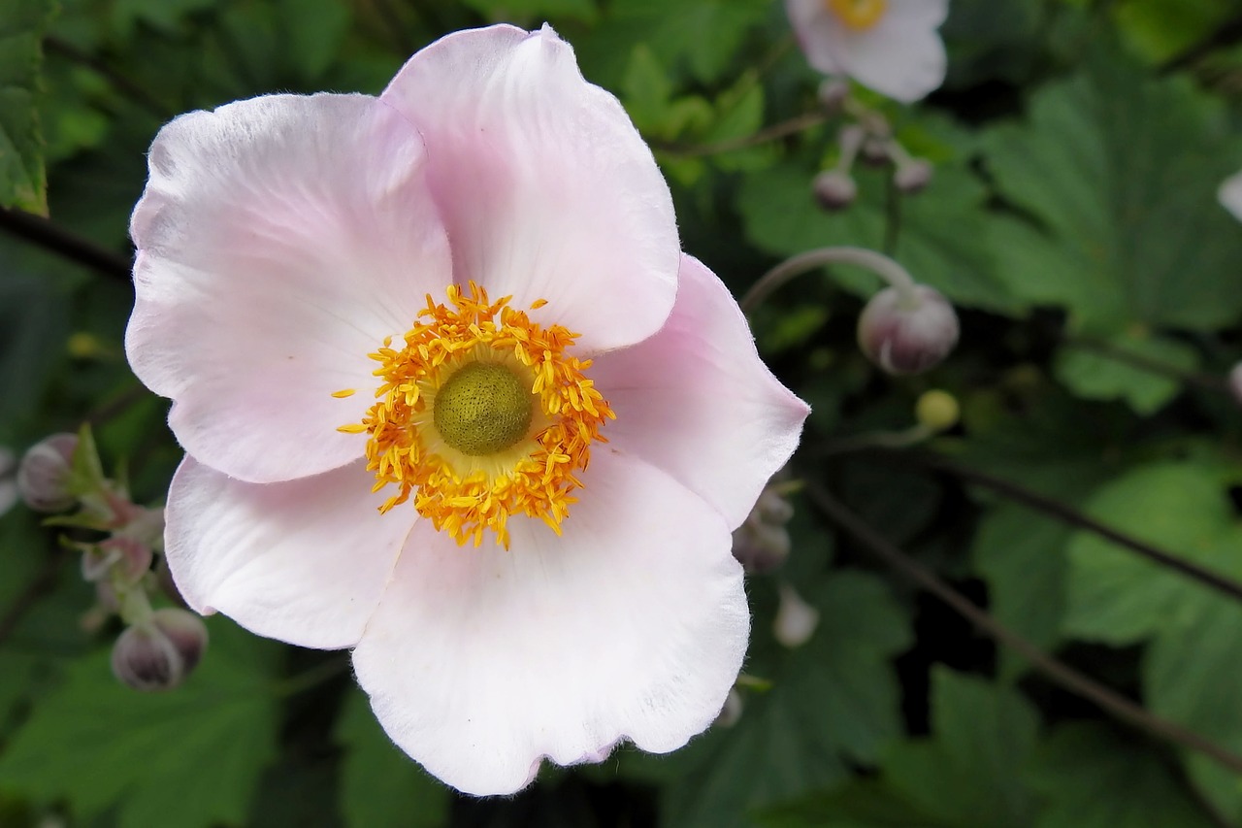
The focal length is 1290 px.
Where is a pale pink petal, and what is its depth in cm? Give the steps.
Pixel: (559, 634)
Opposite edges: (373, 705), (737, 567)
Size in the image = √((737 − 373)² + (705 − 567)²) = 389 px
Real size ≈ 3.6 cm
Distance from the camera = focal length × real size / size in the image = 1290 × 3.6 / 389 = 11.9 cm
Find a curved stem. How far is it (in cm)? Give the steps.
Pixel: (830, 259)
Opposite edges: (750, 286), (903, 268)
Size in the image = √((903 − 750)² + (286 − 268)²) = 154 px
Real size ≈ 1.6 cm
Distance from the camera = focal length × real size / size in the image = 1290 × 1.6 / 154 = 13.4 cm
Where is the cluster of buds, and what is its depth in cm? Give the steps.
Pixel: (115, 559)
Opposite edges: (51, 435), (180, 681)
Size in the image = √((180 − 51)² + (681 − 435)²) = 278 px
Real size ≈ 2.8 cm
Distance from the camera = focal length × real size / size in the image = 1290 × 2.8 / 278 = 13.0 cm
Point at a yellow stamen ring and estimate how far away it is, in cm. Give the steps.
Pixel: (481, 416)
Opposite edges: (471, 282), (506, 546)
Size in the image = √((506 − 471)² + (546 − 282)²) = 266 px
Real size ≈ 2.6 cm
Distance from the camera = focal length × real size / size in the image = 1290 × 2.6 / 266 = 12.6 cm
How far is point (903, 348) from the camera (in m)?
0.133
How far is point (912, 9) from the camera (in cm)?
19.0
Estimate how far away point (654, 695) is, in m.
0.115
